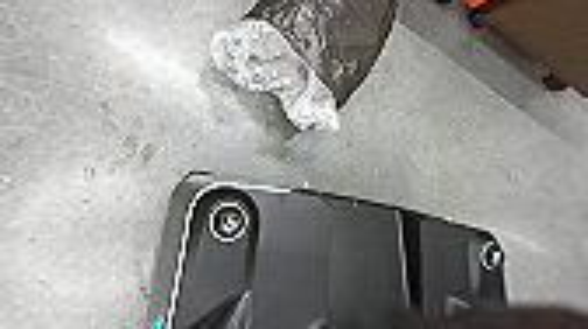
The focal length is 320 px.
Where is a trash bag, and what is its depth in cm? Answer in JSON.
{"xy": [295, 54], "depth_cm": 61.4}
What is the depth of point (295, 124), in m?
0.677
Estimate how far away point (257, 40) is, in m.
0.646
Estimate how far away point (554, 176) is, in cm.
129.3
